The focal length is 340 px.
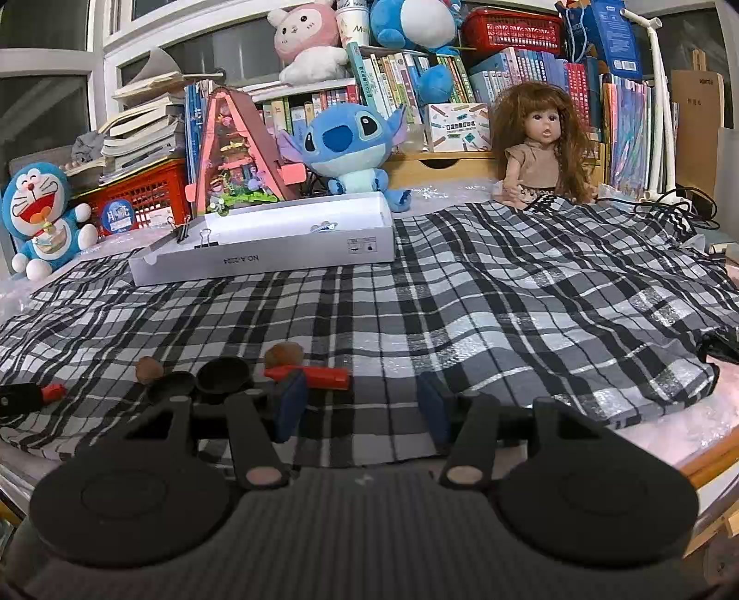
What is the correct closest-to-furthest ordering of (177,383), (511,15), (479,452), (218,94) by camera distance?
1. (479,452)
2. (177,383)
3. (218,94)
4. (511,15)

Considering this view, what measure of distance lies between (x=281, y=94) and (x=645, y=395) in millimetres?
700

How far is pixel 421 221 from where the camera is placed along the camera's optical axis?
0.46m

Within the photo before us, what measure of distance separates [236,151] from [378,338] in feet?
1.50

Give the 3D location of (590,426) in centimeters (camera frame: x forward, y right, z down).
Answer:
(6.5, 5.4, 3.2)

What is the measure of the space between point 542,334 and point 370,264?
7.00 inches

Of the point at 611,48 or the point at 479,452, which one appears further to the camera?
the point at 611,48

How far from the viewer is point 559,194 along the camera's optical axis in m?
0.51

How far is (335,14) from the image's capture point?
0.57 metres

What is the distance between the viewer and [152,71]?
0.53m

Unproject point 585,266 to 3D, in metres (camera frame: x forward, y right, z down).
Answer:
(0.284, 0.213, -0.027)

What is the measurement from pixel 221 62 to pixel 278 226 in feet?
2.28

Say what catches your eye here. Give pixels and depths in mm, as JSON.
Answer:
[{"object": "white box", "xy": [277, 245], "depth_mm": 324}, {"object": "red clip", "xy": [318, 376], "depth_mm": 176}]

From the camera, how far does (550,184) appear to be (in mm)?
513

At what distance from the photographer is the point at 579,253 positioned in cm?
31.2

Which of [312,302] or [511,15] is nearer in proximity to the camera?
[312,302]

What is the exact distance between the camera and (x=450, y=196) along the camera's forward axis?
57.8cm

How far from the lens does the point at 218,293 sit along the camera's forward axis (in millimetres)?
303
